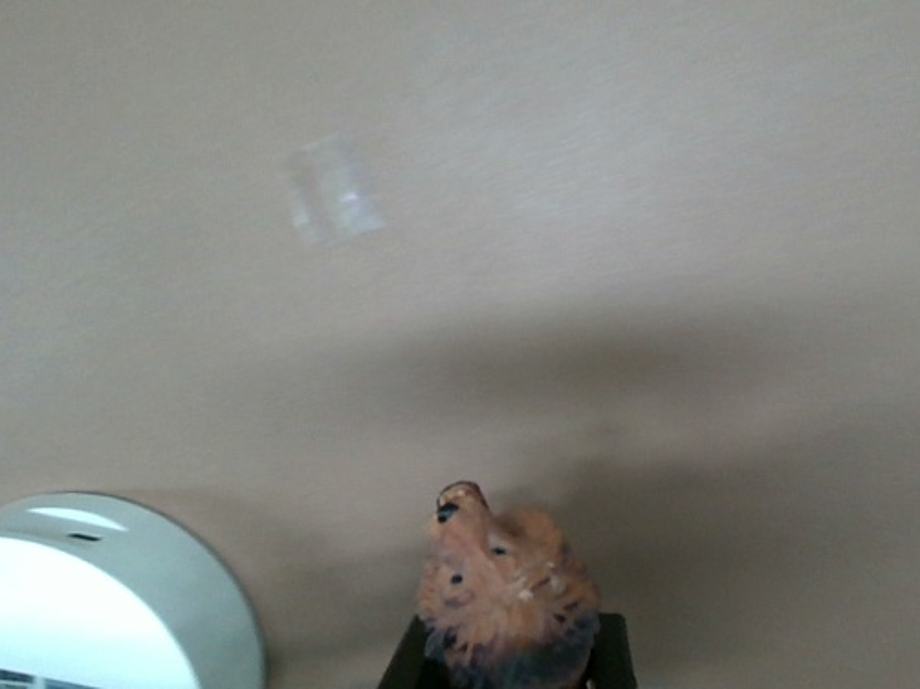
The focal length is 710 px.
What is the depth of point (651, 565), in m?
0.226
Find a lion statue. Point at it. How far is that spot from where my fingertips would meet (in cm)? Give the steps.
Where the fingertips would meet: at (516, 655), depth ≈ 16.4 cm
Lion statue: at (503, 605), depth ≈ 13.4 cm
Forward = object depth − fingertip depth = 13.4 − 16.4 = -3.0 cm
Right of the fingertips ≈ -0.1 cm
Down from the fingertips ≈ -2.1 cm
Straight-line distance = √(forward² + right² + down²) = √((-3.0)² + (-0.1)² + (-2.1)²) = 3.7 cm
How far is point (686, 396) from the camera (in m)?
0.216
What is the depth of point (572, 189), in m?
0.206
